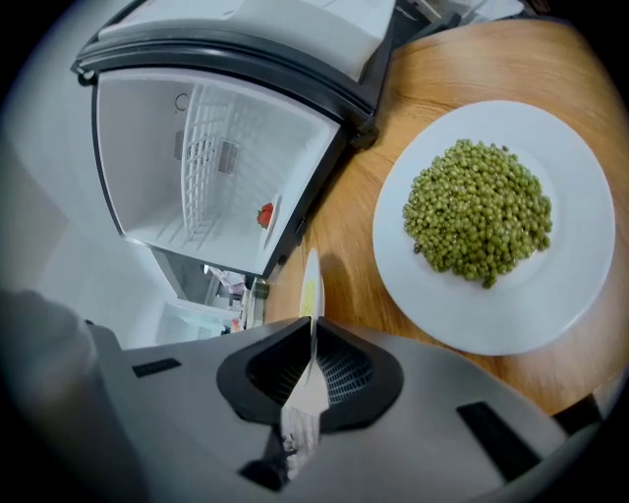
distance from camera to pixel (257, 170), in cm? 38.1 cm
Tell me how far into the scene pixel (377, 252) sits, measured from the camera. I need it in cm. 11.5 cm
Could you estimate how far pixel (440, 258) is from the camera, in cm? 7.0 cm
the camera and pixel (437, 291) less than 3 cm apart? Nope
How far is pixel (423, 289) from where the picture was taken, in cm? 7.8 cm
